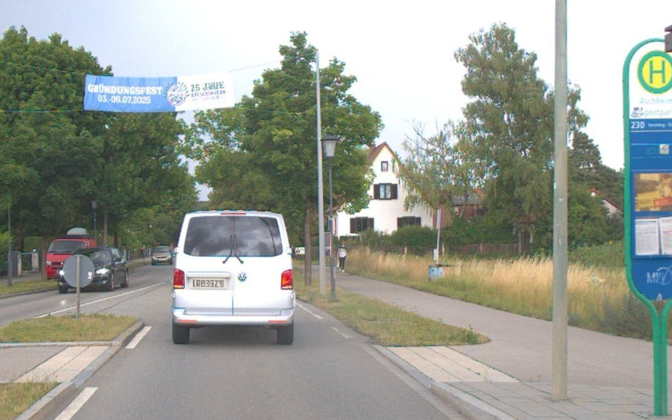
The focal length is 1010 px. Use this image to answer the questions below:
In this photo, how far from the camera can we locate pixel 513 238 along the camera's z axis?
80.8 meters

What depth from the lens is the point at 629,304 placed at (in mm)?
18745

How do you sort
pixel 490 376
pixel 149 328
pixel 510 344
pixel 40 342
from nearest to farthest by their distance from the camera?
1. pixel 490 376
2. pixel 40 342
3. pixel 510 344
4. pixel 149 328

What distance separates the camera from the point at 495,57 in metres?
78.4

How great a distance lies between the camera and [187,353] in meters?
14.0

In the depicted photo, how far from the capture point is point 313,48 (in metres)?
34.1

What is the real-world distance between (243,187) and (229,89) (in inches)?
737

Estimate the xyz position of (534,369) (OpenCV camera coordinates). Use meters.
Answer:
(2.33, 1.79, 12.08)

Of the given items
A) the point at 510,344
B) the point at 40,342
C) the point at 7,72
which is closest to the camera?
the point at 40,342

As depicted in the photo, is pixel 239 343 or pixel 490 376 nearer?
pixel 490 376

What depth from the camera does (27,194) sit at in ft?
109

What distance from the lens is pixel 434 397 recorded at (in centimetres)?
1017

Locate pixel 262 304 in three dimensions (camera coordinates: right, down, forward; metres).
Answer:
(-1.04, 1.28, 14.30)

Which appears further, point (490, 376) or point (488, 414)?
point (490, 376)

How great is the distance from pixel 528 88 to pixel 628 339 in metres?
61.9

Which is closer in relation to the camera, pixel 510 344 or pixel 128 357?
pixel 128 357

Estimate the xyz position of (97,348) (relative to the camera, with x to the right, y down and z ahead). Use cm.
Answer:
(-345, 190, 1428)

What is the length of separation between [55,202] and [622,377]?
94.8 ft

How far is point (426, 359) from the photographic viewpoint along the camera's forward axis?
13445 mm

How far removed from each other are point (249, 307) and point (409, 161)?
221 ft

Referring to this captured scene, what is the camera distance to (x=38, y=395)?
9.19 metres

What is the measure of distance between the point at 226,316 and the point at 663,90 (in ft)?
24.8

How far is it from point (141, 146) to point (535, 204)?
33385 mm
